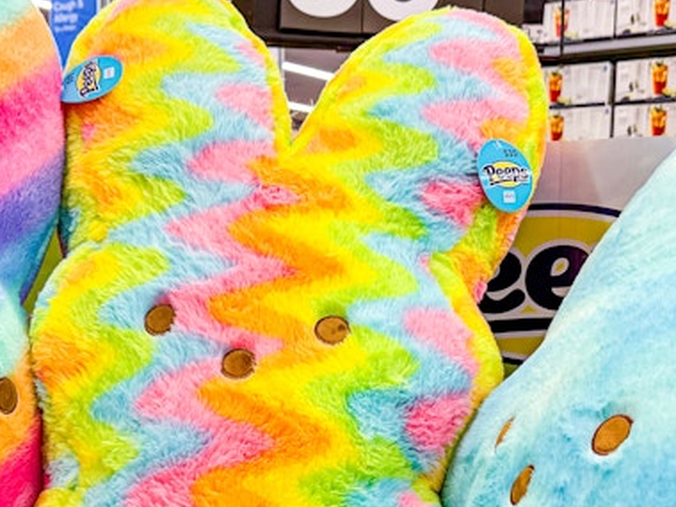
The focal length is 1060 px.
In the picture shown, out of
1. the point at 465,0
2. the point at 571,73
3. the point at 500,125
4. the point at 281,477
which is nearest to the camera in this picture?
the point at 281,477

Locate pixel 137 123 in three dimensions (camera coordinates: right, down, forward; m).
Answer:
(-0.19, -0.12, 0.99)

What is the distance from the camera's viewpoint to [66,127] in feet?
3.37

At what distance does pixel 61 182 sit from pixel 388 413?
0.40 metres

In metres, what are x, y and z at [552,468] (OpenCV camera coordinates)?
(0.15, 0.15, 0.71)

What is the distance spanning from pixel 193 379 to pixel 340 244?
18 centimetres

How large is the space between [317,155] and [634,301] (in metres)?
0.33

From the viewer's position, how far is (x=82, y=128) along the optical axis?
1.01 m

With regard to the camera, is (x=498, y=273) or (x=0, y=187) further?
(x=498, y=273)

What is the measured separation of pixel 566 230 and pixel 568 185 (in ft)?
0.16

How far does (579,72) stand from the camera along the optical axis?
336 cm

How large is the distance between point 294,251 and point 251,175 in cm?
9

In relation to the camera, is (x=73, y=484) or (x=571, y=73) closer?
(x=73, y=484)

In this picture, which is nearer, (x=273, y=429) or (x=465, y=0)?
(x=273, y=429)

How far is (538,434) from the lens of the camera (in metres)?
0.75

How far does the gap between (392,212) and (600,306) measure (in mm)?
220

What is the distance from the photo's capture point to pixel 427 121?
3.24 feet

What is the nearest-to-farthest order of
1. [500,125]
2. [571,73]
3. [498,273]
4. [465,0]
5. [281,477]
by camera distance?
1. [281,477]
2. [500,125]
3. [498,273]
4. [465,0]
5. [571,73]

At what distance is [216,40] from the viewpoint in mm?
1031

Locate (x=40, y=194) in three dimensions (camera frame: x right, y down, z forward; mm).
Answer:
(-279, -55, 984)

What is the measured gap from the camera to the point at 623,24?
3.34 m

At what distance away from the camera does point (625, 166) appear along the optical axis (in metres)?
1.18

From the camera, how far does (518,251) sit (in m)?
1.22
